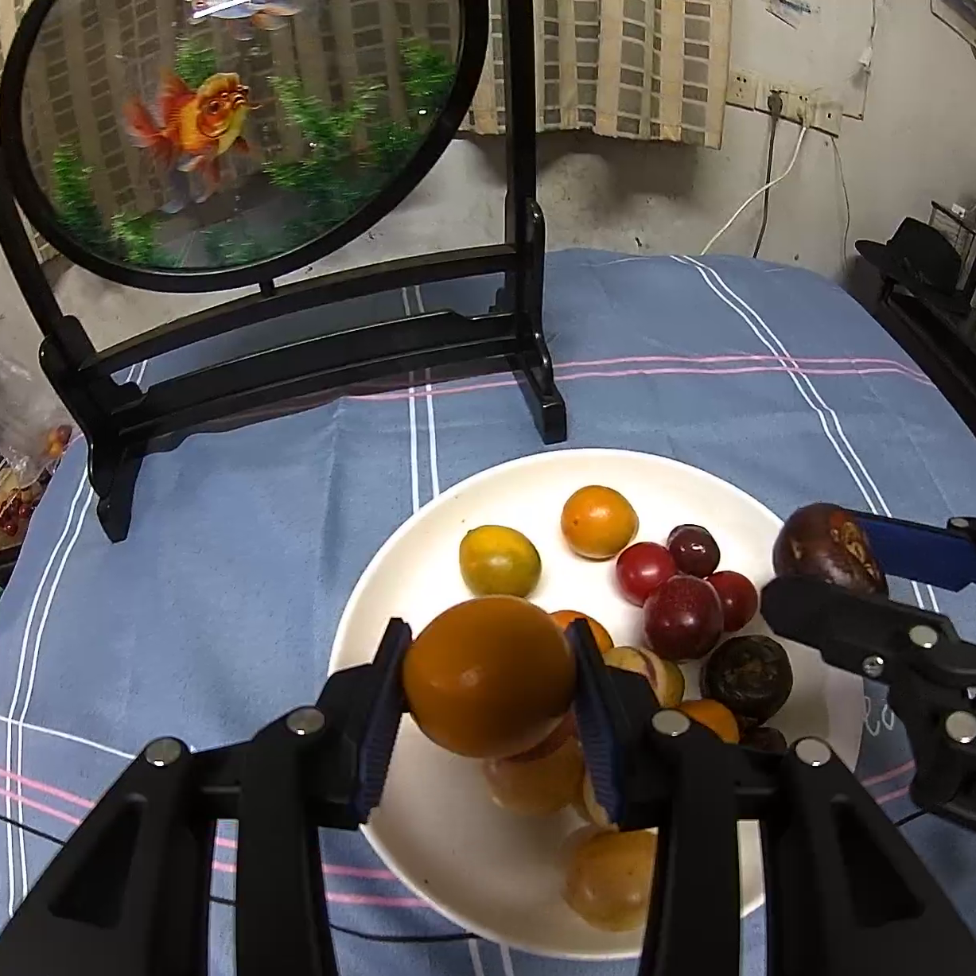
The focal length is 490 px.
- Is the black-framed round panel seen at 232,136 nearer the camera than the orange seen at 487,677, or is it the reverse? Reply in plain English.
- Looking at the black-framed round panel seen at 232,136 and the orange seen at 487,677, what sits nearer the lens is the orange.
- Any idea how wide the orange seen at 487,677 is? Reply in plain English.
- The orange seen at 487,677 has a width of 3.6 centimeters.
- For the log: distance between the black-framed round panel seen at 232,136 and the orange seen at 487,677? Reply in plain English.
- The estimated distance from the orange seen at 487,677 to the black-framed round panel seen at 232,136 is 29.5 centimeters.
